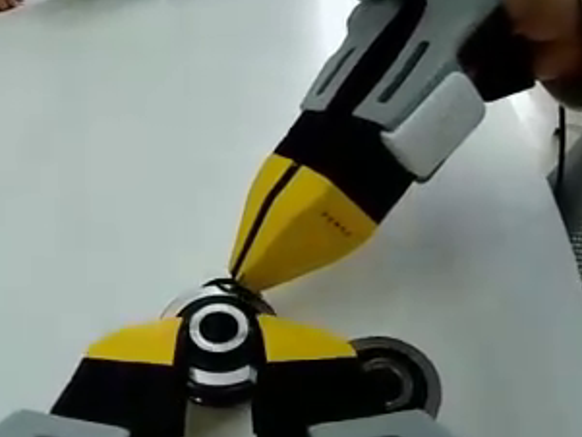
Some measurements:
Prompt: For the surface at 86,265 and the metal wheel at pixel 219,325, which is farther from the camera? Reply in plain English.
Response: Probably the surface at 86,265.

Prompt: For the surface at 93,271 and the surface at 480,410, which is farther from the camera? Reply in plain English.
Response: Probably the surface at 93,271.

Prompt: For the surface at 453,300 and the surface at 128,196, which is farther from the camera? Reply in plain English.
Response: Probably the surface at 128,196.

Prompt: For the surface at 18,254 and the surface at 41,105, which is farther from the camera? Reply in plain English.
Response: Probably the surface at 41,105.

